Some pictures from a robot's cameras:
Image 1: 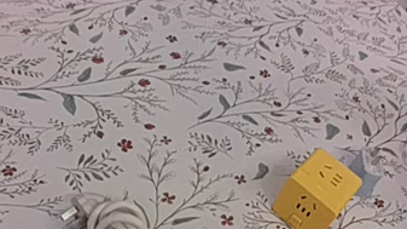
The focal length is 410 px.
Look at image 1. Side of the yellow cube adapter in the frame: right.
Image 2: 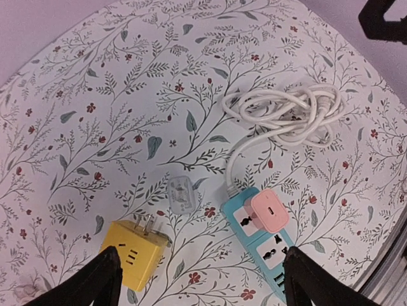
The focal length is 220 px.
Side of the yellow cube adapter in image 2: left.
